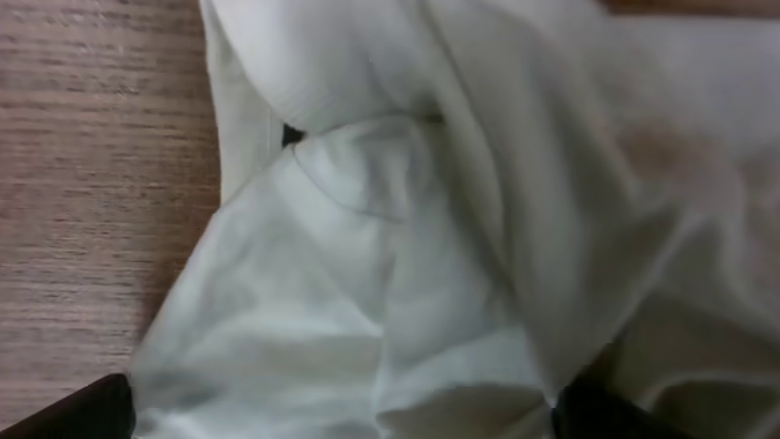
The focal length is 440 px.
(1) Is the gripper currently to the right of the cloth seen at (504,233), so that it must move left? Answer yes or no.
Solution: no
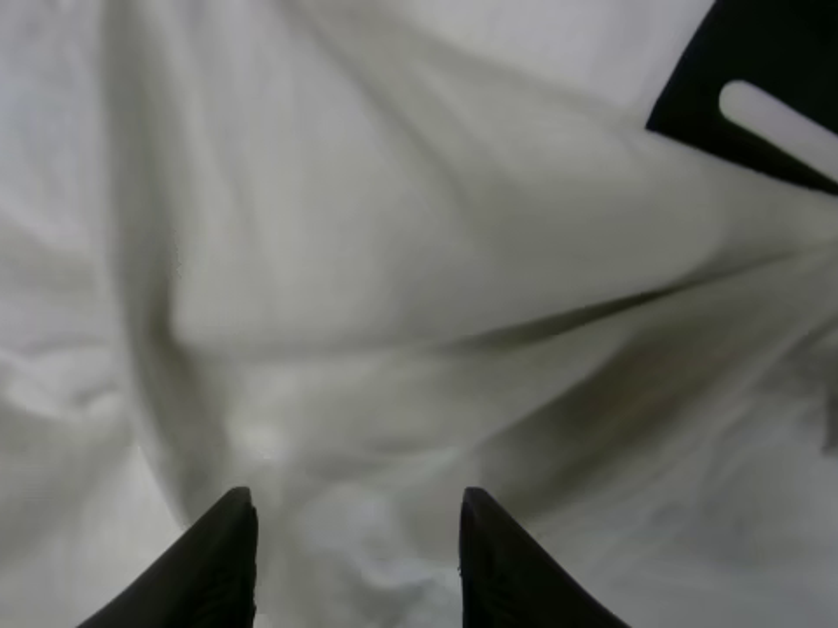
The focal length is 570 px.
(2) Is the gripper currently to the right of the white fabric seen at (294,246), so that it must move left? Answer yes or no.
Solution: yes
